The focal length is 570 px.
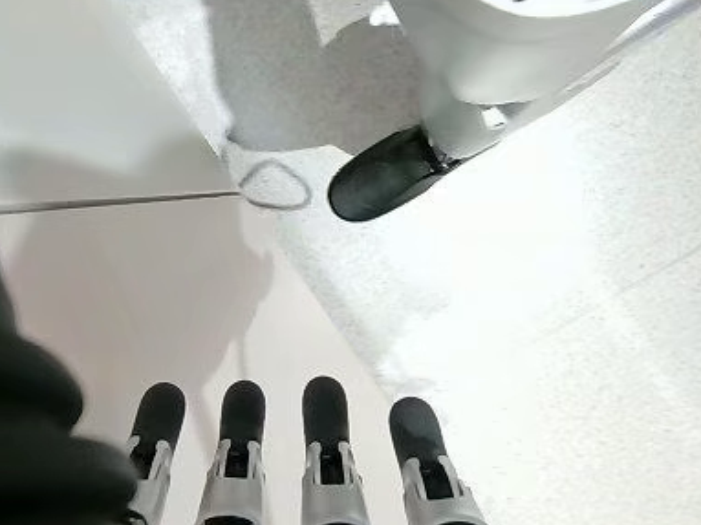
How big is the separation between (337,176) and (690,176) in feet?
1.153

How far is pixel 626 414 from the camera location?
68.7 centimetres

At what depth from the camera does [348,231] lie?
25.41 inches

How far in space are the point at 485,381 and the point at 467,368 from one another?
0.080ft

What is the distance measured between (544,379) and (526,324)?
0.215ft

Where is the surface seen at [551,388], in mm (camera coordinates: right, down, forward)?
(217, 141, 680)

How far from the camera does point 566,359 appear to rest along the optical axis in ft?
2.218

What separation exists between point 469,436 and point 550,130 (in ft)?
1.125

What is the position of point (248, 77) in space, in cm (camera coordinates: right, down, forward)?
(-10.1, -18.1, 56.4)

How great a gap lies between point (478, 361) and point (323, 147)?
29.4cm

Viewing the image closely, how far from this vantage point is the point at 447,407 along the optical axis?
681mm

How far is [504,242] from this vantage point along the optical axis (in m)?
0.656

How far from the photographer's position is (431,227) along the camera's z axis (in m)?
0.650

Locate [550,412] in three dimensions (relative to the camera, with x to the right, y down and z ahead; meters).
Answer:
(0.216, 0.168, 0.683)

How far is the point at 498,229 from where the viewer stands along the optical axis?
0.654 meters

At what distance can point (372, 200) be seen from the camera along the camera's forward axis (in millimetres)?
597

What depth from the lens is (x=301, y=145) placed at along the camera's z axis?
0.584 m

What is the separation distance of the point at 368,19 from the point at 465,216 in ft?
0.741
